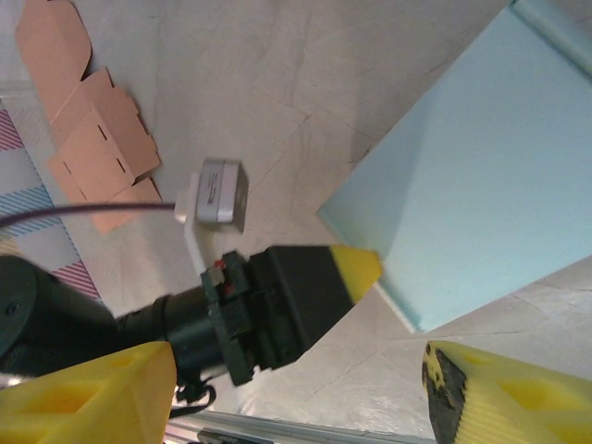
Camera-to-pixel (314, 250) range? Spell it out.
twenty centimetres
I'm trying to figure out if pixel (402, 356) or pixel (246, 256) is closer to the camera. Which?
pixel (402, 356)
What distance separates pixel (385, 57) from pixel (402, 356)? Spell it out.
twenty-two centimetres
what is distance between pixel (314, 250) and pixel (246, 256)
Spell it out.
eighteen centimetres
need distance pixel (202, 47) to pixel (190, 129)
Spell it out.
eight centimetres
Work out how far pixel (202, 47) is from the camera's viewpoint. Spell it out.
thirty-two centimetres
